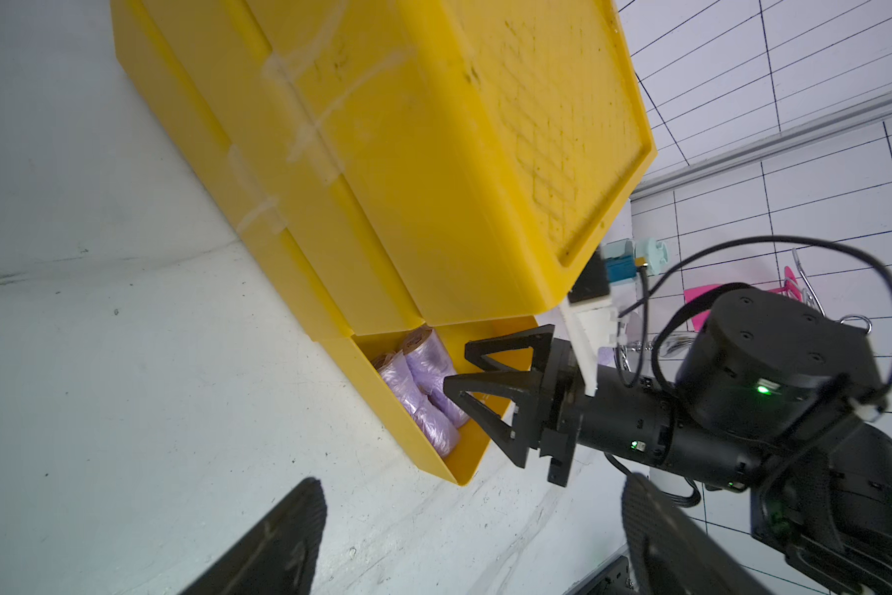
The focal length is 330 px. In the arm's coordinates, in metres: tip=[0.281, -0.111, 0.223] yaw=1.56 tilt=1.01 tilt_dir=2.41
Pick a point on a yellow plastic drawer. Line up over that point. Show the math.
Yellow plastic drawer: at (473, 106)
Going straight down, the gripper lands at: (252, 422)
Error right in the picture ≈ -0.013 m, ignoring height (the point only appears right of the landing spot because of the viewpoint)
Error up in the picture ≈ 0.100 m
Picture right, in the arm's axes = (cos(yaw), sin(yaw)) = (cos(1.56), sin(1.56)) = (0.011, 1.000)
Picture up, in the arm's axes = (-sin(yaw), cos(yaw)) = (-1.000, 0.011)
Move = error right * picture right + error up * picture up = -0.013 * (0.011, 1.000) + 0.100 * (-1.000, 0.011) = (-0.100, -0.012) m
New position = tip + move = (0.281, -0.111) + (-0.100, -0.012) = (0.181, -0.123) m
Length of the move = sqrt((-0.100)^2 + (-0.012)^2) = 0.101 m
Lined up before moving (within 0.02 m)? 0.101 >= 0.02, so no
